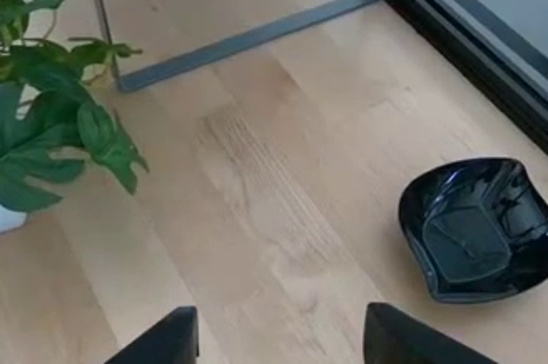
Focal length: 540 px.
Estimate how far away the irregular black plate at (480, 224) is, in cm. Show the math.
Actual span ≈ 8.0 cm
Edges: (453, 164), (511, 294)
Span in pixels = √((511 − 453)² + (294 − 164)²) = 142 px
Distance from the camera = focal length × actual span / span in pixels = 540 × 8.0 / 142 = 30.4 cm
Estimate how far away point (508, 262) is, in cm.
29.4
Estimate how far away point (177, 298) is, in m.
0.299
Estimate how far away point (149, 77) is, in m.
0.382
